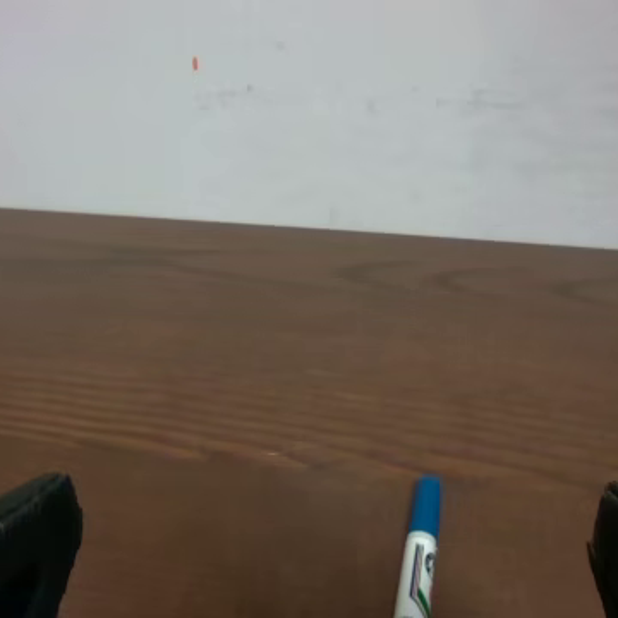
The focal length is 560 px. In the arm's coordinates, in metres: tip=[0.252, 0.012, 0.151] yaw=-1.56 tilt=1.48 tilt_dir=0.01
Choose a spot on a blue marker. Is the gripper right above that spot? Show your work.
Blue marker: pixel (419, 558)
Going straight down, the gripper lands: below the picture
Offset right in the picture: about 0.046 m
Offset up in the picture: about 0.099 m
Picture right, in the arm's axes = (cos(yaw), sin(yaw)) = (cos(-1.56), sin(-1.56)) = (0.011, -1.000)
Picture up, in the arm's axes = (-sin(yaw), cos(yaw)) = (1.000, 0.011)
Move = offset right * picture right + offset up * picture up = 0.046 * (0.011, -1.000) + 0.099 * (1.000, 0.011) = (0.100, -0.045) m
Goal = tip + move = (0.252, 0.012) + (0.100, -0.045) = (0.352, -0.033) m
Length of the move = sqrt(0.100^2 + (-0.045)^2) = 0.110 m
Lined up (within 0.02 m)? 0.110 >= 0.02, so no
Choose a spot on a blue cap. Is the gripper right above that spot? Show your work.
Blue cap: pixel (426, 491)
Going straight down, the gripper lands: below the picture
Offset right in the picture: about 0.057 m
Offset up in the picture: about 0.144 m
Picture right, in the arm's axes = (cos(yaw), sin(yaw)) = (cos(-1.56), sin(-1.56)) = (0.011, -1.000)
Picture up, in the arm's axes = (-sin(yaw), cos(yaw)) = (1.000, 0.011)
Move = offset right * picture right + offset up * picture up = 0.057 * (0.011, -1.000) + 0.144 * (1.000, 0.011) = (0.145, -0.055) m
Goal = tip + move = (0.252, 0.012) + (0.145, -0.055) = (0.397, -0.043) m
Length of the move = sqrt(0.145^2 + (-0.055)^2) = 0.155 m
Lined up (within 0.02 m)? 0.155 >= 0.02, so no
